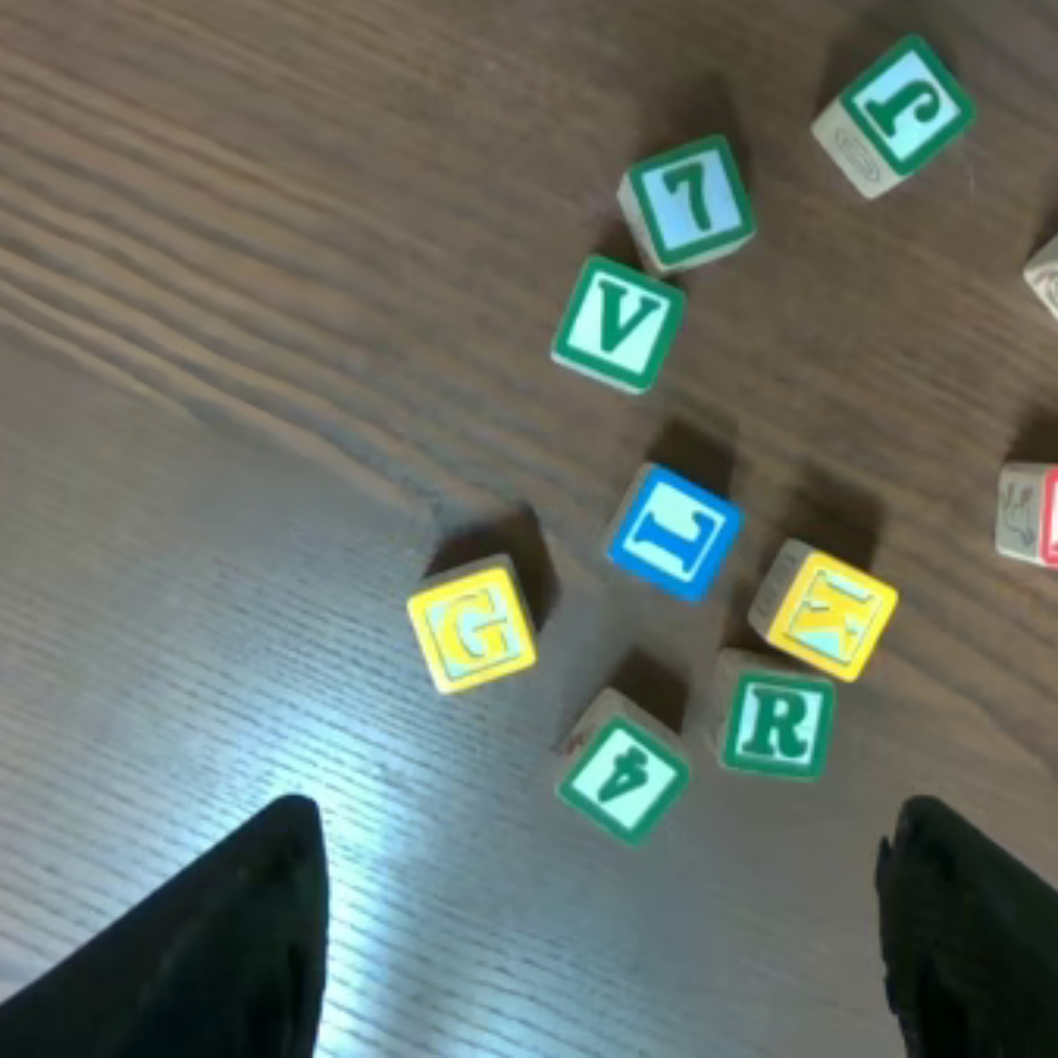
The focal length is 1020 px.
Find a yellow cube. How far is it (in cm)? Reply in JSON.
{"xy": [821, 608], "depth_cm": 29.5}
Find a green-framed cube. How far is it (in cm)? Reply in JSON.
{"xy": [627, 308], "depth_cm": 28.6}
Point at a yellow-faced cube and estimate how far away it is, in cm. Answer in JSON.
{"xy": [467, 605], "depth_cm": 29.0}
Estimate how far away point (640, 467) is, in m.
0.32
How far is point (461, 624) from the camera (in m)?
0.29
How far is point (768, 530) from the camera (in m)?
0.32
